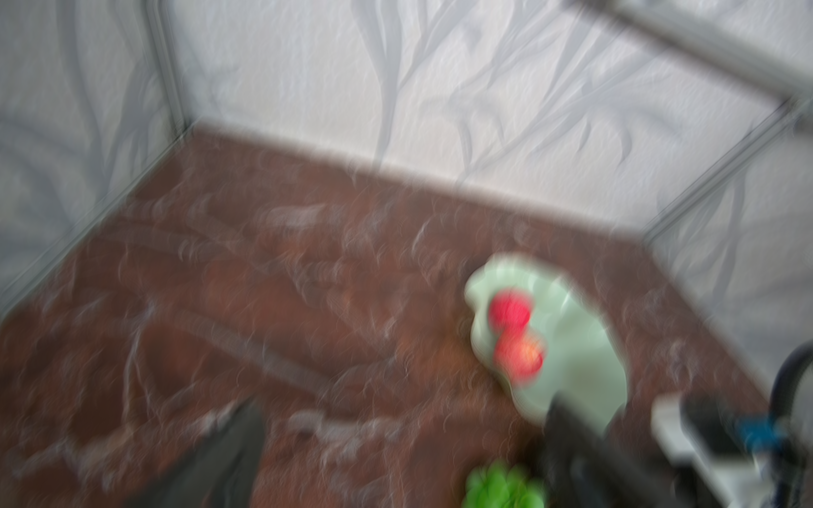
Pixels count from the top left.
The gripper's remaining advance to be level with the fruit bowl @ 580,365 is 23 centimetres.
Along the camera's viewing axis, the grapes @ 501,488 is 26 centimetres out.
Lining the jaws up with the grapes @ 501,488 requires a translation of 9 centimetres right and 21 centimetres down.
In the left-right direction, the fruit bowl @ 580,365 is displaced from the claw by 25 centimetres right.
